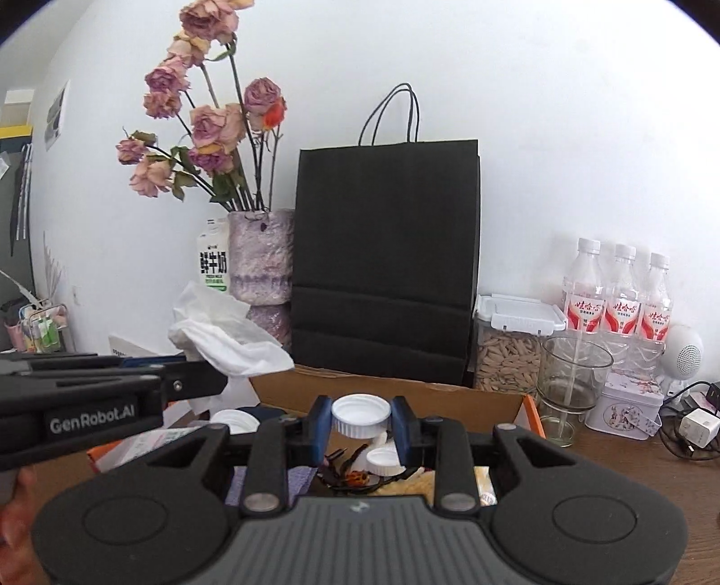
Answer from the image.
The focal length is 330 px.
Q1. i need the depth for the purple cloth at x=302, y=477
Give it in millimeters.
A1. approx. 221 mm

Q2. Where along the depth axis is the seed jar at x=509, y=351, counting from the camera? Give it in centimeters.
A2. approx. 38.1 cm

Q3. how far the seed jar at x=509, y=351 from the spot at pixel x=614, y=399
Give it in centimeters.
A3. approx. 15.5 cm

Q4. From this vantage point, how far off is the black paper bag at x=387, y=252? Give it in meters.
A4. approx. 0.412 m

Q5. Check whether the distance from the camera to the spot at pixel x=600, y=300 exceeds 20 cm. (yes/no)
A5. yes

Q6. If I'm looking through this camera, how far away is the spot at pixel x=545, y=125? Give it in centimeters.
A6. approx. 36.9 cm

